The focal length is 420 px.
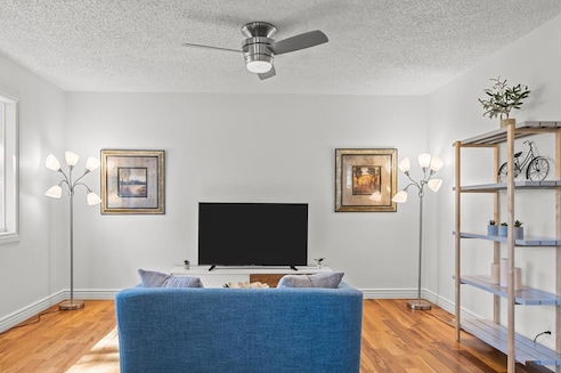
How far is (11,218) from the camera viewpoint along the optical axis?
408 cm

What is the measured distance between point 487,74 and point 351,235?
91.6 inches

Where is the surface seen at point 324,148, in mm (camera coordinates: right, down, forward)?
(548, -469, 5333)

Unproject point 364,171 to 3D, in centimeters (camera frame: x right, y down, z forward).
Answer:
(104, -18, 532)

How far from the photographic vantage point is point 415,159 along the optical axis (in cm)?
538

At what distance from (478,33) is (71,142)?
4.53m

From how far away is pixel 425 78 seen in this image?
4.66 metres

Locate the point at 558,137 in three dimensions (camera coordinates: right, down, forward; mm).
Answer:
(1934, -339, 3024)

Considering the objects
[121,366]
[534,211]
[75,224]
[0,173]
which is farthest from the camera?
[75,224]

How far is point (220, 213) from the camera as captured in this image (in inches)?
196

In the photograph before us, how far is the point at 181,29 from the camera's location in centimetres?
330

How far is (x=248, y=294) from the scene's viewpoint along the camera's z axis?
7.07 ft

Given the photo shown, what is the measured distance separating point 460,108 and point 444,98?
0.43 meters

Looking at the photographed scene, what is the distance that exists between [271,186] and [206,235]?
1.01m

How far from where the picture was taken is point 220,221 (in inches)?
196

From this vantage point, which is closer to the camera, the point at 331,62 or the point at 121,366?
the point at 121,366

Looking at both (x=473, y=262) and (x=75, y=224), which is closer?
(x=473, y=262)

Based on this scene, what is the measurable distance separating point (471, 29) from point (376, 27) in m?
0.74

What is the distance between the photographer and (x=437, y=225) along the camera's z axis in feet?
16.7

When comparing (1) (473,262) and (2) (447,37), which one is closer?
(2) (447,37)

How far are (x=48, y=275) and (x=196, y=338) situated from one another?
134 inches

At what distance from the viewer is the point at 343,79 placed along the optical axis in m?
4.69

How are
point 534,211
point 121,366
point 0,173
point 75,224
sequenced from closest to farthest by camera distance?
point 121,366 → point 534,211 → point 0,173 → point 75,224
